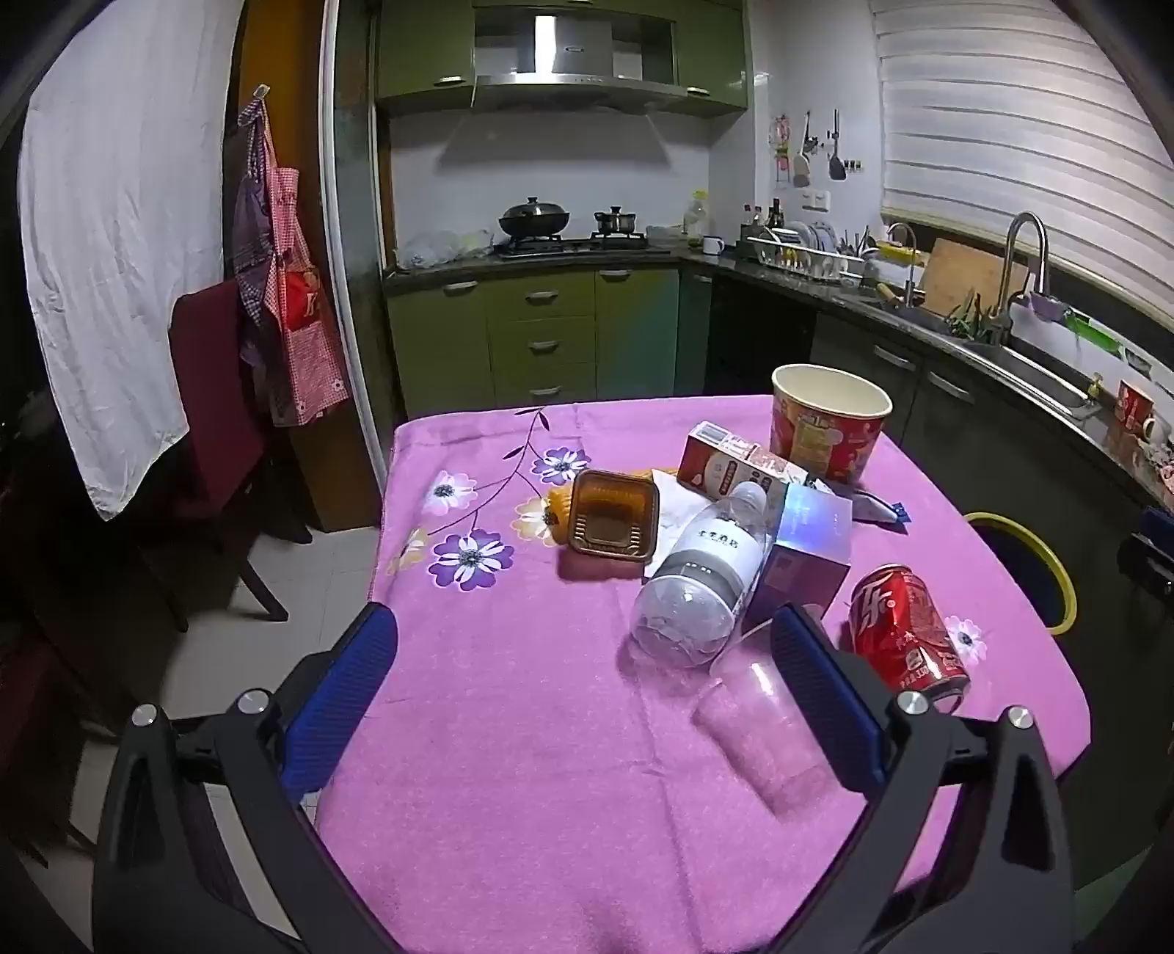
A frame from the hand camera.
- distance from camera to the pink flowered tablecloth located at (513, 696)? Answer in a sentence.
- From the lens, the pink flowered tablecloth is about 26.1cm away.
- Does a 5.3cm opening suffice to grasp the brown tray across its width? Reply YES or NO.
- NO
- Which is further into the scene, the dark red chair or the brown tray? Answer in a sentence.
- Of the dark red chair and the brown tray, the more distant from the viewpoint is the dark red chair.
